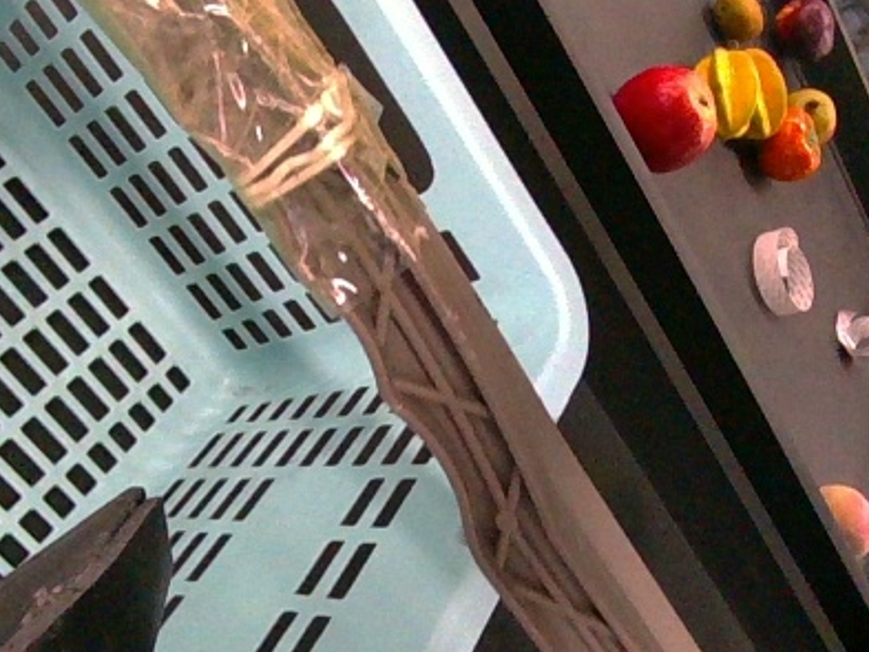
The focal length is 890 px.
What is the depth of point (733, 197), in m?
1.038
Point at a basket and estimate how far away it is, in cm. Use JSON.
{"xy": [12, 308], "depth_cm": 38.1}
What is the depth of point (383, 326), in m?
0.105
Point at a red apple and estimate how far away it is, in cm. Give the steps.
Pixel: (666, 102)
Edges: (648, 68), (694, 159)
Size in pixels = √((694 − 648)² + (159 − 68)²) = 102 px
Real size ≈ 9.4 cm
Depth = focal length × real size / size in pixels = 890 × 9.4 / 102 = 82.0 cm
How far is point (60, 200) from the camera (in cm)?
40.6
